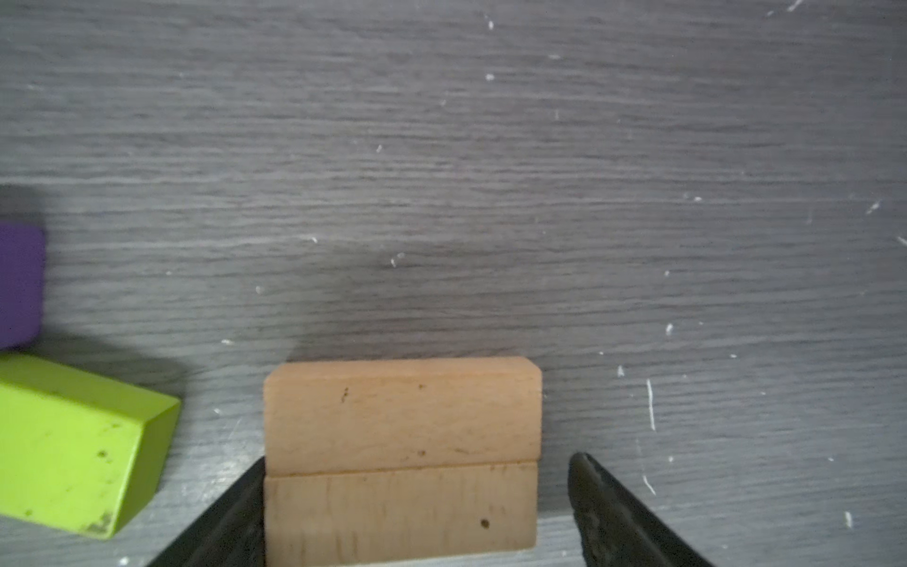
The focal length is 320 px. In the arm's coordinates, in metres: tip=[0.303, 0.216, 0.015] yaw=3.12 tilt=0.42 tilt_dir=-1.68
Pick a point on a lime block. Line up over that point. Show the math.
Lime block: at (73, 442)
Going straight down, the gripper lands at: (432, 466)
Gap right in the image ≈ -0.088 m
Gap up in the image ≈ 0.015 m
Image right, in the arm's axes = (cos(yaw), sin(yaw)) = (cos(3.12), sin(3.12)) = (-1.000, 0.022)
Image up, in the arm's axes = (-sin(yaw), cos(yaw)) = (-0.022, -1.000)
Move = gap right × image right + gap up × image up = -0.088 × (-1.000, 0.022) + 0.015 × (-0.022, -1.000) = (0.088, -0.017) m
New position = tip + move = (0.303, 0.216) + (0.088, -0.017) = (0.391, 0.199) m
Distance to move = √(0.088² + (-0.017)²) = 0.090 m
Lined up already (within 0.02 m)? 0.090 ≥ 0.02, so no
